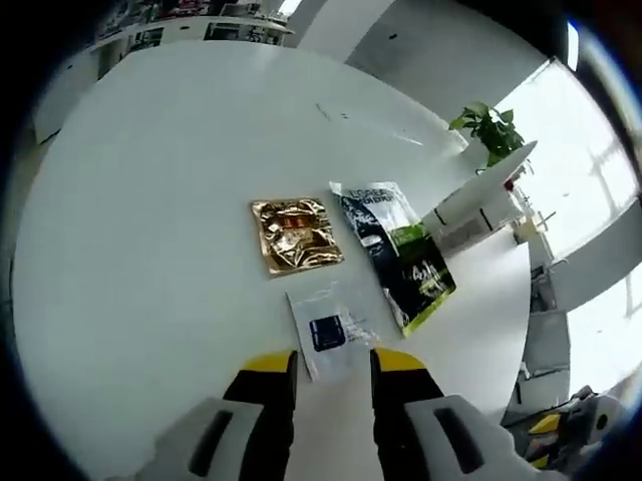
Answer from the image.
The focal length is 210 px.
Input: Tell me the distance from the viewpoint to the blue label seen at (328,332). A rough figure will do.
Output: 134 mm.
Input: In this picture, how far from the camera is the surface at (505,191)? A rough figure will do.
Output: 153 mm.
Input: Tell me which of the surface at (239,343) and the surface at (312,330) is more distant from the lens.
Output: The surface at (312,330).
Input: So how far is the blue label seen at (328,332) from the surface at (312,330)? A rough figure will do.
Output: 11 mm.
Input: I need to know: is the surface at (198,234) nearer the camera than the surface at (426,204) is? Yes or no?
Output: Yes.
